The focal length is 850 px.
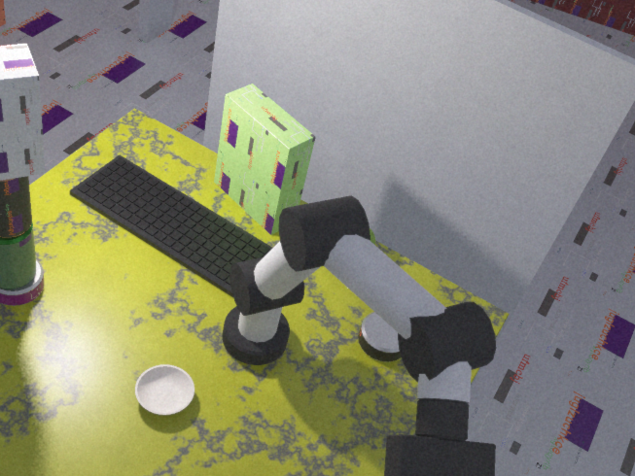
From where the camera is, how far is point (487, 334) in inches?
38.83

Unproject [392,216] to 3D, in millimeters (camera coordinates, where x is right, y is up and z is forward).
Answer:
(171, 50, 1928)

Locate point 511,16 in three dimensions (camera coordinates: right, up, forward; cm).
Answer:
(34.4, 39.5, 149.9)

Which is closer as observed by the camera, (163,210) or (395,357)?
(395,357)

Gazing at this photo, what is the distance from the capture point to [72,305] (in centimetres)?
135.1

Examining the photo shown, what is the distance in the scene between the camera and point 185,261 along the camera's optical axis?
4.713 ft

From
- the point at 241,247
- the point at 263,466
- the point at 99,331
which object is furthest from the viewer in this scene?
the point at 241,247

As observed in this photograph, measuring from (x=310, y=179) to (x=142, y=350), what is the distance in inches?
30.91

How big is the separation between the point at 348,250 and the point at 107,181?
26.44 inches

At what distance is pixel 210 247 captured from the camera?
1.464 m

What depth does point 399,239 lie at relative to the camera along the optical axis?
196.0cm

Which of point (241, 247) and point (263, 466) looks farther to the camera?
point (241, 247)

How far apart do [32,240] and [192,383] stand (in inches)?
12.58

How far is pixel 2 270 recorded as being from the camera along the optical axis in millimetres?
1271

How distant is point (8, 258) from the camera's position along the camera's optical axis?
125.4 cm

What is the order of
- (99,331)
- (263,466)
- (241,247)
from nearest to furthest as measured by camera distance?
(263,466) → (99,331) → (241,247)

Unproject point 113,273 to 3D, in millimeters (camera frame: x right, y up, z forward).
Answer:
(-338, -59, 1409)

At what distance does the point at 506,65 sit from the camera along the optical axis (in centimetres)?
156.1

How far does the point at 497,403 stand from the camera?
86.88 inches

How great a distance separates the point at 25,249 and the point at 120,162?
34.7 centimetres

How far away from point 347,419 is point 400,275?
380mm

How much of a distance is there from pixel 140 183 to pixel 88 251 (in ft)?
0.572

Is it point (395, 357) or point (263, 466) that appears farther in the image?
point (395, 357)
